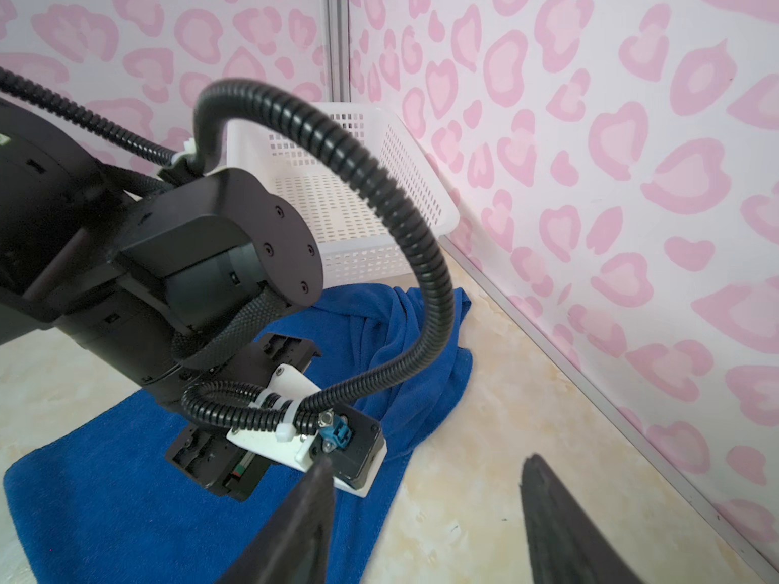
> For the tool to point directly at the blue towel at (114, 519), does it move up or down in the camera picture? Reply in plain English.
For the jaws to point directly at the blue towel, the camera frame direction is down.
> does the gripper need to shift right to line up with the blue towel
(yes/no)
no
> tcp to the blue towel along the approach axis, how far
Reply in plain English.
The blue towel lies ahead of the gripper tips, along the gripper axis, by 10.5 cm.
